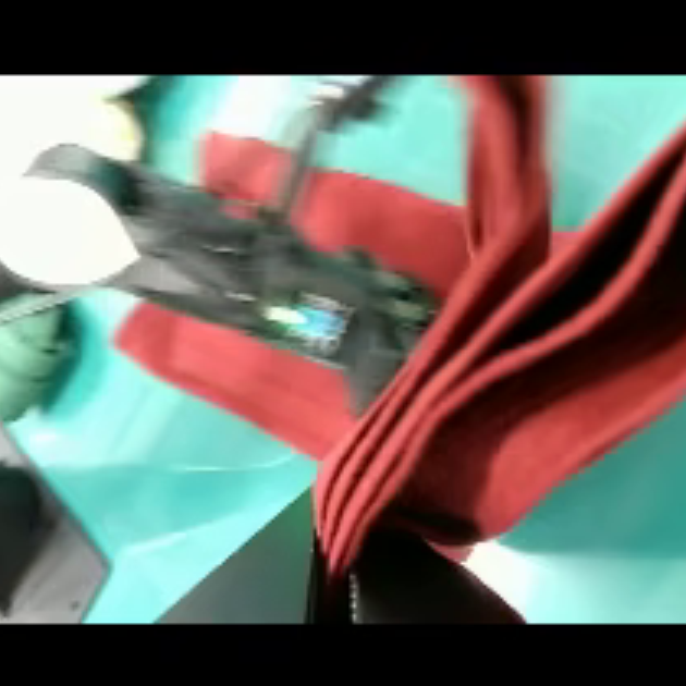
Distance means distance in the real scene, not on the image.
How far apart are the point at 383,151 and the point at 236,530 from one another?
0.28 meters

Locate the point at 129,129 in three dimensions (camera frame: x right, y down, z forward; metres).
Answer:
(-0.175, -0.175, 0.613)

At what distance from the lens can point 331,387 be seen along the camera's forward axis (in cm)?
48.3

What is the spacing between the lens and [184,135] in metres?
0.60

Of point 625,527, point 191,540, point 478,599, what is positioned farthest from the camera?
point 191,540

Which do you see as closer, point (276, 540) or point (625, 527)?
point (276, 540)

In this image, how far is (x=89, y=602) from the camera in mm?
606

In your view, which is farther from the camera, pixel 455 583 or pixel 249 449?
pixel 249 449

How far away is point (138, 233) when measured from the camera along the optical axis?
0.32 metres

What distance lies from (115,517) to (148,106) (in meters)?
0.34

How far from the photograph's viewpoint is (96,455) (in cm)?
62.4

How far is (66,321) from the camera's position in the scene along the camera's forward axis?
66.5 cm

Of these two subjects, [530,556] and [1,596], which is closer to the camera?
[530,556]

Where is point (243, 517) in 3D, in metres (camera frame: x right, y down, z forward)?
(-0.071, 0.125, 0.526)

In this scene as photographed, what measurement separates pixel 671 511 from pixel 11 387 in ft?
1.71

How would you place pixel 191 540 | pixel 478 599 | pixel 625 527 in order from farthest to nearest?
pixel 191 540 > pixel 625 527 > pixel 478 599

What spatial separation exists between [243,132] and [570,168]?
252 millimetres

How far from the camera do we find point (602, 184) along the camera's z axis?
414mm

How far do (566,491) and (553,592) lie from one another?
55 mm

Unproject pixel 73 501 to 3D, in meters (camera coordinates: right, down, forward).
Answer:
(-0.235, 0.138, 0.635)

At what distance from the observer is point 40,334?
2.063 feet

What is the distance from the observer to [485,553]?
428 mm

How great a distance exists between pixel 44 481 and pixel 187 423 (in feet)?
0.63
